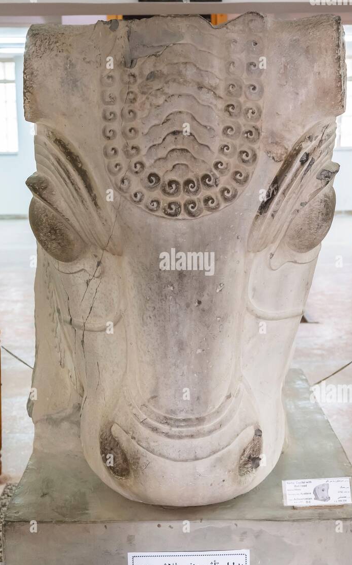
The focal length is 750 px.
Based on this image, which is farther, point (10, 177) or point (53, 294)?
point (10, 177)

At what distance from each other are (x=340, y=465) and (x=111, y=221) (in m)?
1.00

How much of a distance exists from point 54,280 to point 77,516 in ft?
2.07

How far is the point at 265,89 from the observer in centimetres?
181

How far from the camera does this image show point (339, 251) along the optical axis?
1101 centimetres

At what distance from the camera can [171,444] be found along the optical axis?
1792 mm

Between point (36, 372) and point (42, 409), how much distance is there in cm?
11

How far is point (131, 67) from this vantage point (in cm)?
181

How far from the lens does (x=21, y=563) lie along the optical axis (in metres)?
1.96

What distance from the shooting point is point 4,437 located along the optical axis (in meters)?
4.45

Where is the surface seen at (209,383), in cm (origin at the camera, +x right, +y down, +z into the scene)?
(8, 25, 181)

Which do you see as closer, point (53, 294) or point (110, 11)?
point (53, 294)

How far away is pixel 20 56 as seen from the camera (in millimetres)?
15546

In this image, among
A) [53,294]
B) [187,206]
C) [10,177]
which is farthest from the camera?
[10,177]

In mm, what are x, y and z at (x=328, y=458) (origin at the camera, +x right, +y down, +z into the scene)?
(458, 528, 2237)

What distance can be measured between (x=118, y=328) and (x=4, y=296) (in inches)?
255

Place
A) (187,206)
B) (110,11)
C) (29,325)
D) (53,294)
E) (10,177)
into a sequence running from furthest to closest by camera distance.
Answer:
(10,177) → (29,325) → (110,11) → (53,294) → (187,206)

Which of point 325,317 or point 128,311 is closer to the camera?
point 128,311

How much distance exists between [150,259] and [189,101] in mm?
387

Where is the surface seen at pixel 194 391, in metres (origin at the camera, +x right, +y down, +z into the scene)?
(0.04, 0.26, 1.80)

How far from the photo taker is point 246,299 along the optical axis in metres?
1.87

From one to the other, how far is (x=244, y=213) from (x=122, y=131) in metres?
0.35

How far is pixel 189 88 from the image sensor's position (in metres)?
1.77
